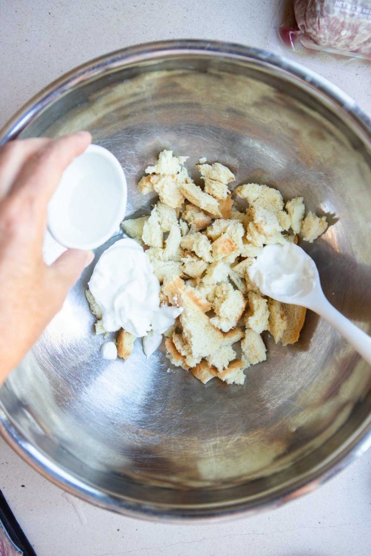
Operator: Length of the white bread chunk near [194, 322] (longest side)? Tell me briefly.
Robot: Probably 6.0 centimeters.
